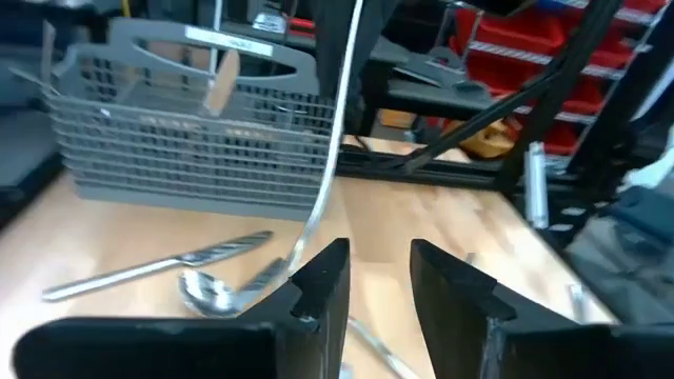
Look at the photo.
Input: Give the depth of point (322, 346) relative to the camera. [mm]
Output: 61
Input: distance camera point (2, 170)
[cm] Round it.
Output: 39
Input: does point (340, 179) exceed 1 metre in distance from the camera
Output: No
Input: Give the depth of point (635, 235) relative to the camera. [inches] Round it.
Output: 49
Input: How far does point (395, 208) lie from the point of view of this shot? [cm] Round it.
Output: 54
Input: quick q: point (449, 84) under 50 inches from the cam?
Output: Yes
